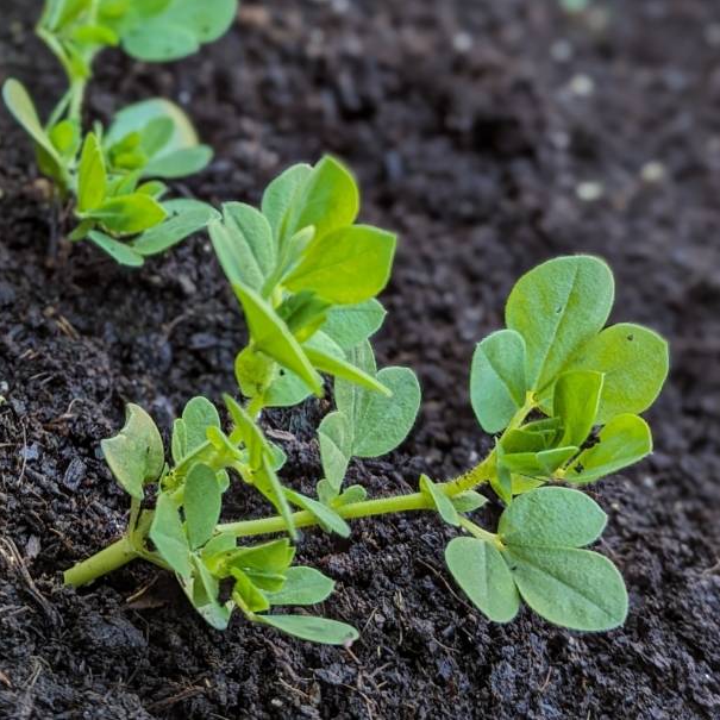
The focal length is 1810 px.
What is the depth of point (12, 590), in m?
0.324
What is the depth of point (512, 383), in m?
0.325
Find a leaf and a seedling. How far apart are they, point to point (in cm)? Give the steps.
Leaf: pixel (558, 312), depth ≈ 32.8 cm
Seedling: pixel (331, 330), depth ≈ 31.6 cm
Difference in the image plane ≈ 4.1 cm
Depth difference = 32.8 − 31.6 = 1.2 cm
Total distance = √(difference in the image plane² + depth difference²) = √(4.1² + 1.2²) = 4.3 cm
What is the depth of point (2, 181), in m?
0.403
